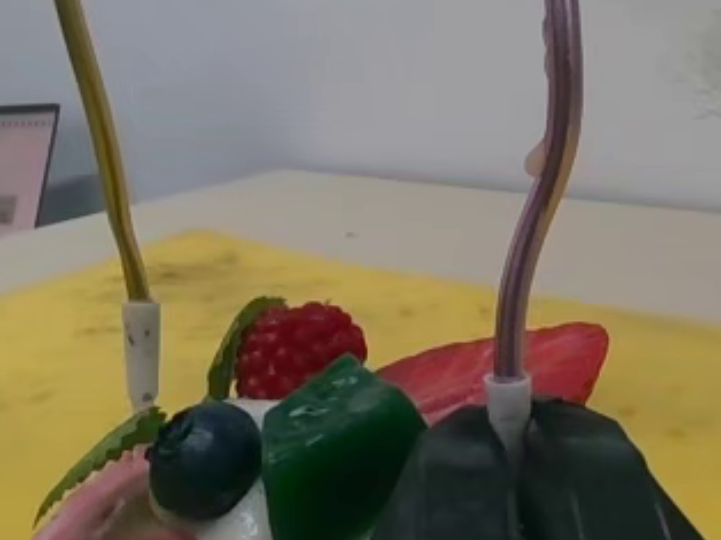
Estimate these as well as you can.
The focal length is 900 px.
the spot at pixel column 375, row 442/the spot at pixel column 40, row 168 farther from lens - the spot at pixel column 40, row 168
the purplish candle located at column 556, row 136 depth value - 8.7 cm
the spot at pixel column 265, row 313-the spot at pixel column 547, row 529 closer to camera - the spot at pixel column 547, row 529
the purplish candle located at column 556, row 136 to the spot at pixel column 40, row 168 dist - 103.3 cm
